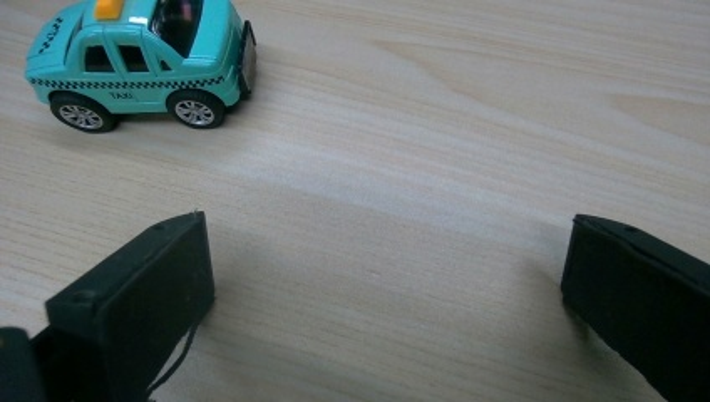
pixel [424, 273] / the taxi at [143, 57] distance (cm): 10.1
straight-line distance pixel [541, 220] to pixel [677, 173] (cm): 5.0
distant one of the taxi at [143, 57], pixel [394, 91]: pixel [394, 91]
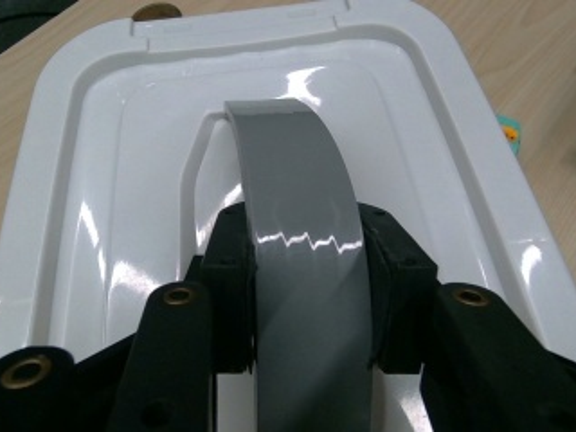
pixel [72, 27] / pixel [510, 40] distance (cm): 39.4
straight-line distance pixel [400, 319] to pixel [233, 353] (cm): 3.4
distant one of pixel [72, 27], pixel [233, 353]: pixel [72, 27]
